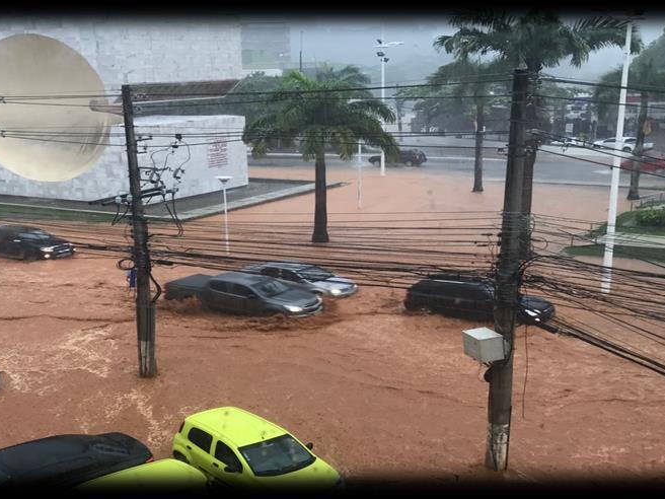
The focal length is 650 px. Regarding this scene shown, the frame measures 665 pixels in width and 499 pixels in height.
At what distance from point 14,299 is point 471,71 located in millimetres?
20965

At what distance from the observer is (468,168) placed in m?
46.3

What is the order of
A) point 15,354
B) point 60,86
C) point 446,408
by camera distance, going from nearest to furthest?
point 446,408 < point 15,354 < point 60,86

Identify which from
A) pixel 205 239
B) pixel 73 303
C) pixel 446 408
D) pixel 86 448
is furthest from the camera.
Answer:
pixel 205 239

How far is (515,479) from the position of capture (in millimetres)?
9855

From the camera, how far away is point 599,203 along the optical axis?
3202cm

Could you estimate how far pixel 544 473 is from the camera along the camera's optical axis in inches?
399

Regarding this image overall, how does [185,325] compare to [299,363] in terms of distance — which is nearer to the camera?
[299,363]

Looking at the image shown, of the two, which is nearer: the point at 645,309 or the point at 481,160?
the point at 645,309

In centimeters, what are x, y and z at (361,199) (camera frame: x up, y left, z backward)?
(266, -150, -3458)

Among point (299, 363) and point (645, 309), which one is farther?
point (645, 309)

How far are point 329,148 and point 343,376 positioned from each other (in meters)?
12.3

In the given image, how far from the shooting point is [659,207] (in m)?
29.4

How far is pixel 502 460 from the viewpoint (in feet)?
33.0

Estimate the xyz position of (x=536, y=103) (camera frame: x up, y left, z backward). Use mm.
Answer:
(2302, -3215, -10556)

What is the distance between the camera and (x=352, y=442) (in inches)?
432

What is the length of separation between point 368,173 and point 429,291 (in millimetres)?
27837

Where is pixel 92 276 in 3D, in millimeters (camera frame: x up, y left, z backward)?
(-910, 8110, -21361)

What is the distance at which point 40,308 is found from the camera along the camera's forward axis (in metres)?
18.1

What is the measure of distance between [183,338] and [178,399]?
3.52 metres

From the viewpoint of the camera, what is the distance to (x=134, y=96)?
13383mm

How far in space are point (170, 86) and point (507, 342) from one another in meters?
22.2

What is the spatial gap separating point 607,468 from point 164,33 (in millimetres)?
29984
